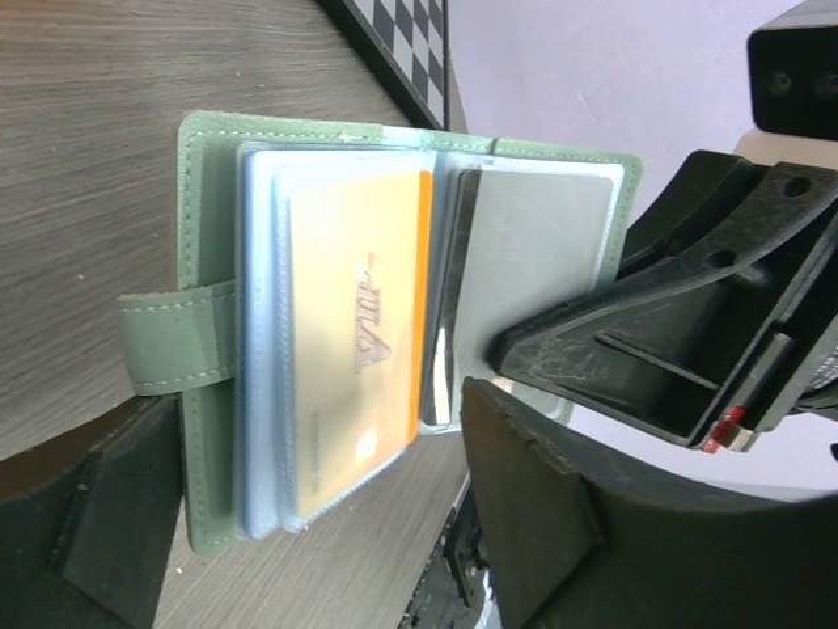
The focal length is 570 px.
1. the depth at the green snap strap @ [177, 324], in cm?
11.3cm from the camera.
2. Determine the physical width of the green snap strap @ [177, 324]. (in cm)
I'd estimate 2.3cm.
